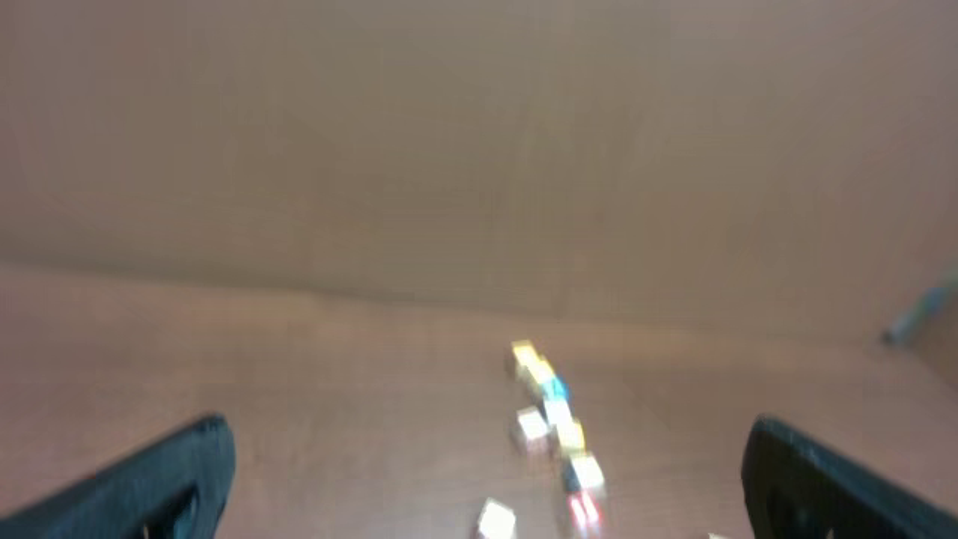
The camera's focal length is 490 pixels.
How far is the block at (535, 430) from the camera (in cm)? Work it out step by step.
Real span ~ 4.8 cm
Opposite edges: (511, 430), (550, 430)
Span in pixels = 550 - 511 = 39 px
Depth = focal length * real span / span in pixels = 490 * 4.8 / 39 = 60.3 cm
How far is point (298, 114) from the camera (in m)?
0.56
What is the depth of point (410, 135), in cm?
58.4
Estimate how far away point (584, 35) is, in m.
0.53
